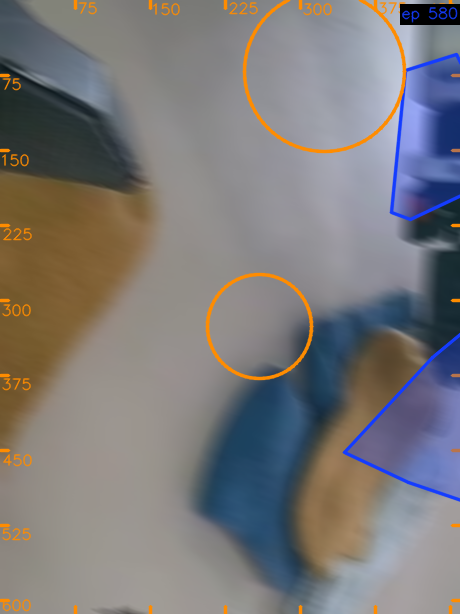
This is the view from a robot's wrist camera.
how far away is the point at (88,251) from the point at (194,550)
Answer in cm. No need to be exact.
15 cm.
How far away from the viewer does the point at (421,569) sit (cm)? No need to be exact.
46 cm.
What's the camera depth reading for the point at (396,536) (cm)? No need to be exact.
40 cm.
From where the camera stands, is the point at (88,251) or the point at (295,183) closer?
The point at (88,251).
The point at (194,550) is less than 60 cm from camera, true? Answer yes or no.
Yes.
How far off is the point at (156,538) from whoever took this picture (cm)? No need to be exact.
26 cm.
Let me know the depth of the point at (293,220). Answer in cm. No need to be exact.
34 cm.
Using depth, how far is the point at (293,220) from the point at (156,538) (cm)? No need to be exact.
18 cm.
